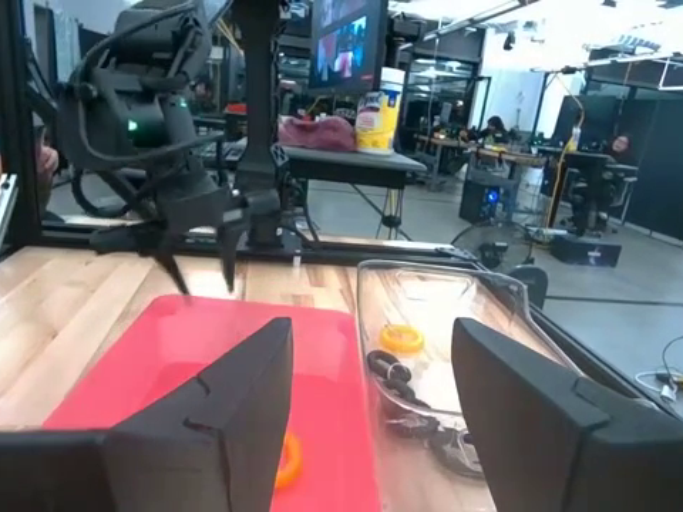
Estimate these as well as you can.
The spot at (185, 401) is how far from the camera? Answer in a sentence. The distance between the lens and the spot at (185, 401) is 0.064 m.
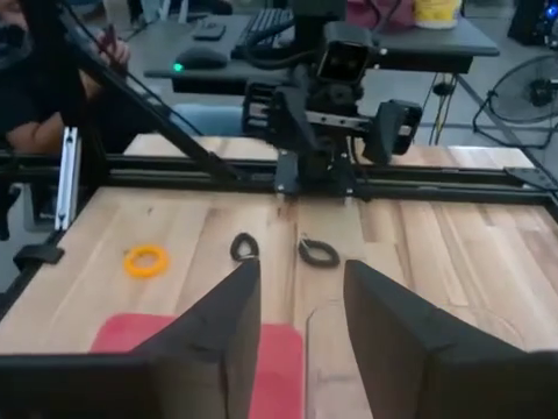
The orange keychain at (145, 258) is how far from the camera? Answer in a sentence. The distance between the lens and the orange keychain at (145, 258) is 0.497 m.
